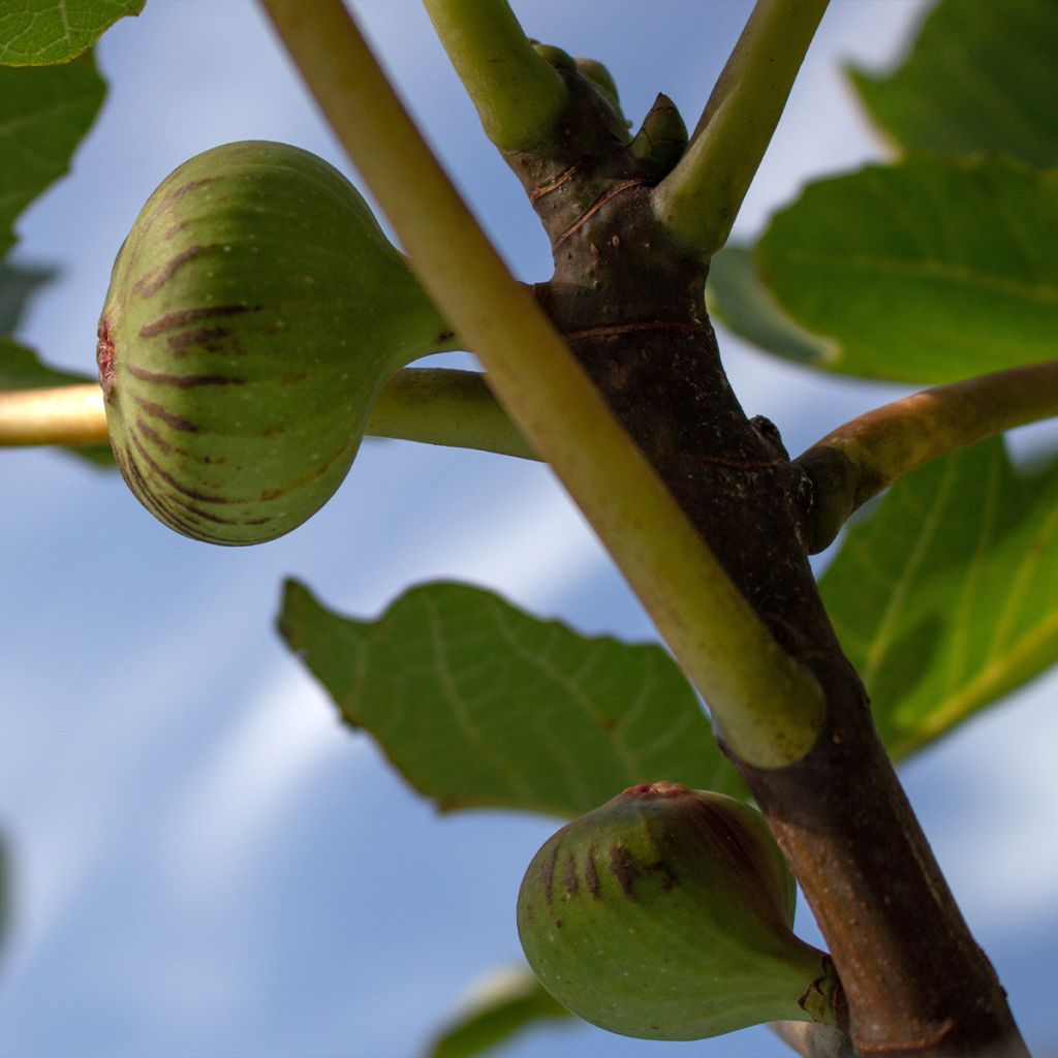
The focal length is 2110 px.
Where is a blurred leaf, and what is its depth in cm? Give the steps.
Pixel: (504, 702)
Endpoints: (285, 638), (740, 781)
Apparent size = √((740 − 285)² + (781 − 638)²) = 477 px
Physical size ≈ 7.1 cm
Distance from the camera = focal length × physical size ÷ apparent size = 2110 × 7.1 ÷ 477 = 31.4 cm
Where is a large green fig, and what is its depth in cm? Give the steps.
Pixel: (253, 339)
Endpoints: (206, 538), (298, 148)
Apparent size = √((298 − 206)² + (538 − 148)²) = 401 px
Physical size ≈ 4.0 cm
Distance from the camera = focal length × physical size ÷ apparent size = 2110 × 4.0 ÷ 401 = 21.0 cm
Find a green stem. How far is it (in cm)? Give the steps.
Pixel: (446, 411)
Endpoints: (379, 397), (531, 445)
Apparent size = √((531 − 379)² + (445 − 397)²) = 159 px
Physical size ≈ 1.7 cm
Distance from the camera = focal length × physical size ÷ apparent size = 2110 × 1.7 ÷ 159 = 22.6 cm
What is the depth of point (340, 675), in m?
0.30
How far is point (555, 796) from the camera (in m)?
0.33
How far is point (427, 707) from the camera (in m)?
0.31
